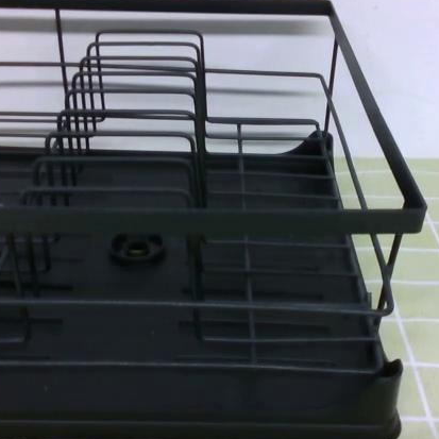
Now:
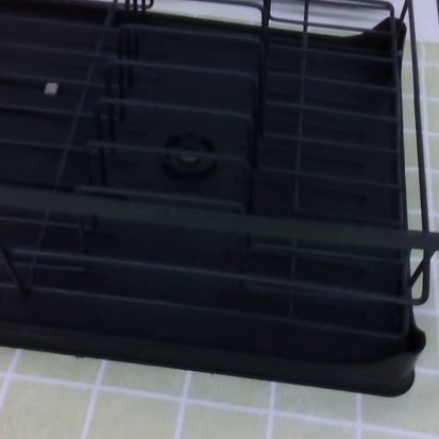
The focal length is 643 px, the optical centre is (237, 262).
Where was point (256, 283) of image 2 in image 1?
[215, 348]
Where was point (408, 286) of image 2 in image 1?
[374, 326]
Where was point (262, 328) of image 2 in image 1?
[225, 388]
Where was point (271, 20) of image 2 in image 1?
[209, 146]
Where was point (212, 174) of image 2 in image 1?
[161, 263]
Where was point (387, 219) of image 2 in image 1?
[343, 286]
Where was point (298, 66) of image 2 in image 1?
[238, 179]
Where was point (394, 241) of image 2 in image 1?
[341, 218]
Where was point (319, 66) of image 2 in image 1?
[258, 177]
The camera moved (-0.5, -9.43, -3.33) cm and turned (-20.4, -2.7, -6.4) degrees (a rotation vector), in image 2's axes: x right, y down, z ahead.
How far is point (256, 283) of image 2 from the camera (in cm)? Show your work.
Same point in image 1: (215, 348)
Lens distortion: small
Corrected for the turn = (215, 348) rotated by (20.4, 2.7, 6.4) degrees = (249, 115)
Disparity in y = 115 - 283 = -168 px
Pixels from centre = 115 - 262 = -147 px
Depth = (focal length * move down - pixels from centre * move ahead) / disparity = (643 * (-9.43) - (-147) * (-3.33)) / (-168) = (-6063.49 - 489.51) / (-168) = -6553 / (-168) = 39.0 cm
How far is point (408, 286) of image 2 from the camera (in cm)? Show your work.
Same point in image 1: (374, 326)
Lens distortion: small
Corrected for the turn = (374, 326) rotated by (20.4, 2.7, 6.4) degrees = (415, 111)
Disparity in y = 111 - 286 = -175 px
Pixels from centre = 111 - 262 = -151 px
Depth = (focal length * move down - pixels from centre * move ahead) / disparity = (643 * (-9.43) - (-151) * (-3.33)) / (-175) = (-6063.49 - 502.83) / (-175) = -6566.32 / (-175) = 37.5 cm
